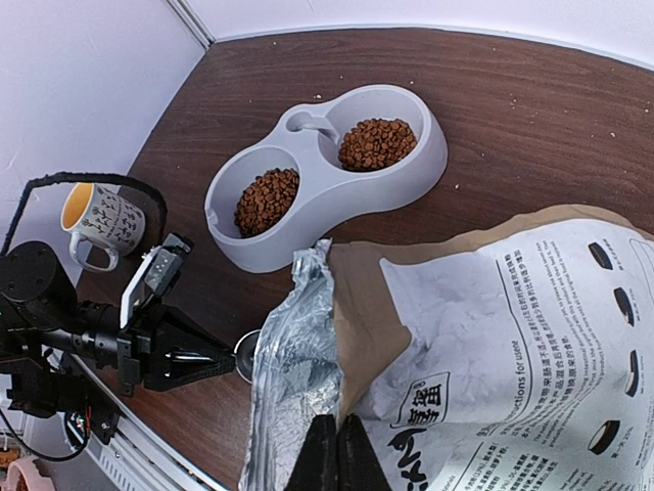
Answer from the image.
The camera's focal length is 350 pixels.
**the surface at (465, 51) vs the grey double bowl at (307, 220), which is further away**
surface at (465, 51)

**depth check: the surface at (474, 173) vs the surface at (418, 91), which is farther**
surface at (418, 91)

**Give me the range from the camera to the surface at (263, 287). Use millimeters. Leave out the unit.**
397

